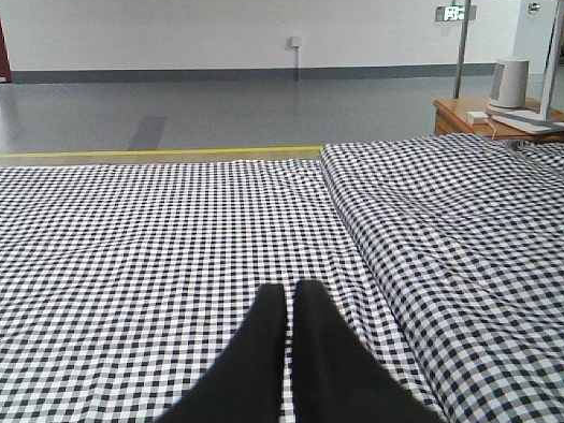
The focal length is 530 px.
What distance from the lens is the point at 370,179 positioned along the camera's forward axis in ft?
3.98

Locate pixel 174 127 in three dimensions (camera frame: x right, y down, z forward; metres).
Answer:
(-0.706, -0.554, 3.493)

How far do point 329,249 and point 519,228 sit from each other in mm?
345

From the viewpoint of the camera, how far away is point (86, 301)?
0.90 m

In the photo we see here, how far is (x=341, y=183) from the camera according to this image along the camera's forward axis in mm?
1230

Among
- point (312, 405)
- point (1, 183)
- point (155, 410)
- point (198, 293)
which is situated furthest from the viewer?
point (1, 183)

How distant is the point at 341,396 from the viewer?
0.251ft

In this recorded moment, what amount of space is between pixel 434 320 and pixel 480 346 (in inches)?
3.08

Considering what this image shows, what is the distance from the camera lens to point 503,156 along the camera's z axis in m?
1.25

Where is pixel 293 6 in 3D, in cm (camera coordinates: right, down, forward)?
(10.0, -174.0, 446.2)

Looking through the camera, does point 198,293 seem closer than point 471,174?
Yes

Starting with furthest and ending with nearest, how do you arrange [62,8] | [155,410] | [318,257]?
[62,8] → [318,257] → [155,410]

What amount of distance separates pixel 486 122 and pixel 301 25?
3.10m

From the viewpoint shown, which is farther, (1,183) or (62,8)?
(62,8)

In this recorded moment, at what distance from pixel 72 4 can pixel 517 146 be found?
399.2cm

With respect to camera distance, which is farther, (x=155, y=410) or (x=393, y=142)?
(x=393, y=142)

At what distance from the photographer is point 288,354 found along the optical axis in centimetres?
74.4

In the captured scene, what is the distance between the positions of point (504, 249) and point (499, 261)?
0.04 m

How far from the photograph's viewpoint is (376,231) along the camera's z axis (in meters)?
1.00

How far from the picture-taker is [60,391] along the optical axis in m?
0.72

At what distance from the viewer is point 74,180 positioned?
1.45m

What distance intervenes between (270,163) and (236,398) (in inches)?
54.96

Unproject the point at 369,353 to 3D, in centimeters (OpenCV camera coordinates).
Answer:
(1.4, 2.3, 8.7)
